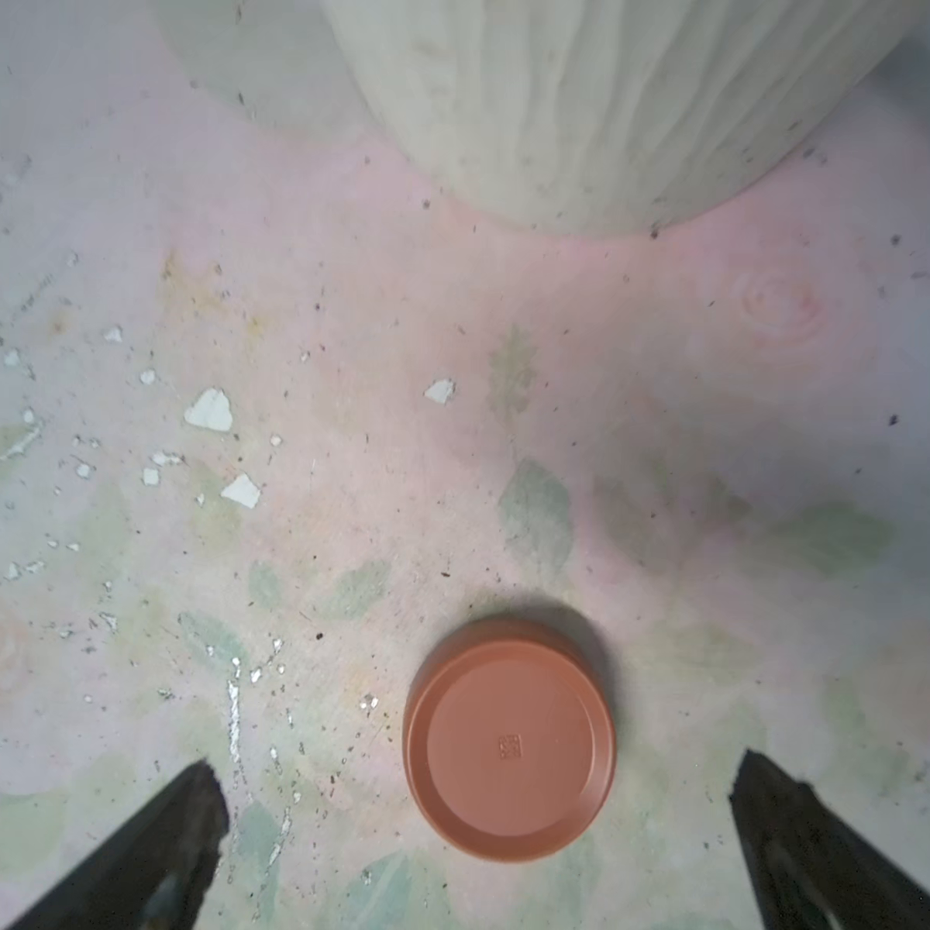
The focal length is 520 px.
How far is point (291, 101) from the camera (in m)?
0.23
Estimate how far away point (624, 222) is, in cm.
20.4
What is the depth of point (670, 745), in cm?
21.5
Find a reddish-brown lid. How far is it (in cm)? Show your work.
Pixel: (510, 731)
Endpoints: (404, 739), (614, 739)
Apparent size = 614 - 404 = 210 px
Physical size ≈ 8.0 cm
Distance = focal length × physical size / apparent size = 520 × 8.0 / 210 = 19.8 cm
